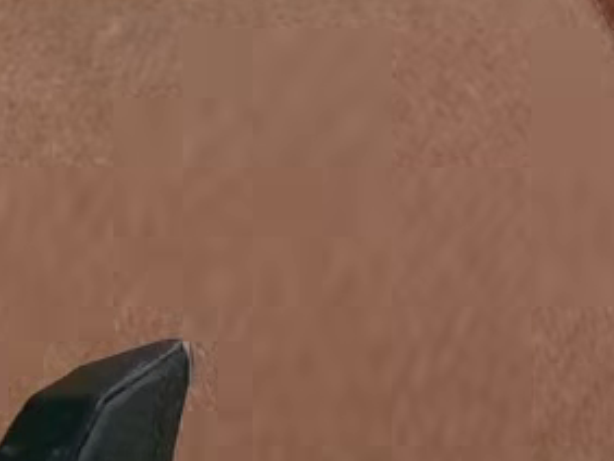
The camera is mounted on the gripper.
What depth does the camera see pixel (175, 327) at (centimetres)?

24.5 centimetres.

Next, the distance between pixel (175, 327) and pixel (334, 109). Use centimetres.

9.9 centimetres.

which is deeper pixel (447, 175) or pixel (464, 394)

Pixel (447, 175).

